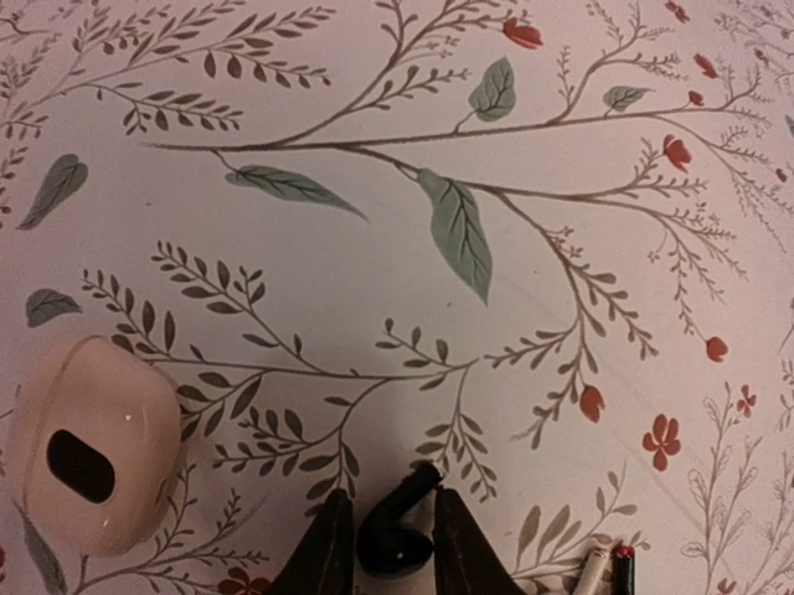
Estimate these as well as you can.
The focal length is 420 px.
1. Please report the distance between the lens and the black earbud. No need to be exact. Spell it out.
three inches
